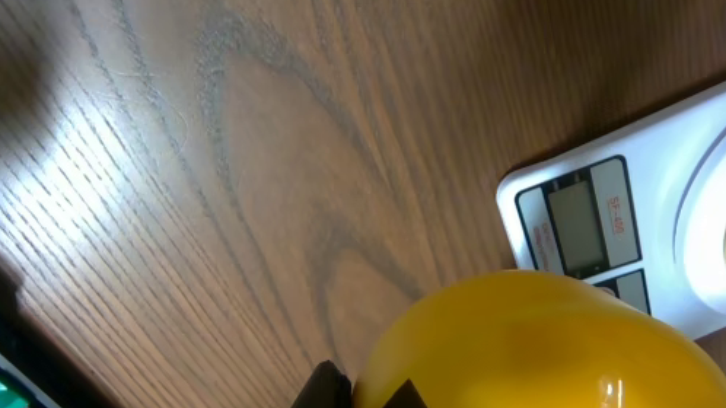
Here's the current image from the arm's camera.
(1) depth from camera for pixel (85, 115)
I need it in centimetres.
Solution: 21 cm
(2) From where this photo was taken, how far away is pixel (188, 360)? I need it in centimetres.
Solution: 27 cm
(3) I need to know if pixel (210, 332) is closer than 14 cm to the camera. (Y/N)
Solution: N
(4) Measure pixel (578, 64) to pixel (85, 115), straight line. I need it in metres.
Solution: 0.23 m
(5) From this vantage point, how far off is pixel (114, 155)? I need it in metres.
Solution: 0.22 m
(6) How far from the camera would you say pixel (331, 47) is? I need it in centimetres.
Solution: 21 cm
